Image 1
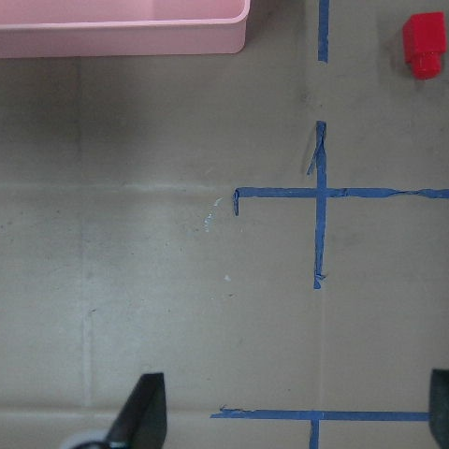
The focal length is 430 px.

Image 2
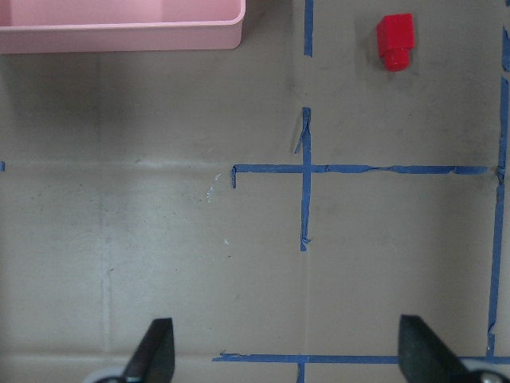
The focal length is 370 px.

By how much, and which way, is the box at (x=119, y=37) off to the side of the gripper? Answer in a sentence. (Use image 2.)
The off-center distance of the box at (x=119, y=37) from the gripper centerline is 15.2 cm left.
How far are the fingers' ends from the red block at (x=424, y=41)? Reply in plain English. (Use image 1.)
Distance from the fingertips to the red block at (x=424, y=41): 36.8 cm.
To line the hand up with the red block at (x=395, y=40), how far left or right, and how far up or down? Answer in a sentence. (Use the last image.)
The end effector points straight at the red block at (x=395, y=40) after shifting 13.8 cm right and 19.9 cm up.
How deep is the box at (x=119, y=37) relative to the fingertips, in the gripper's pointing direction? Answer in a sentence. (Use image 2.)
Ignoring sideways offset, the box at (x=119, y=37) is ahead of the fingertips along the gripper's pointing direction by 23.2 cm.
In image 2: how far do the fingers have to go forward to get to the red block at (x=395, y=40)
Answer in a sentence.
The axial distance from the jaws to the red block at (x=395, y=40) is 26.9 cm.
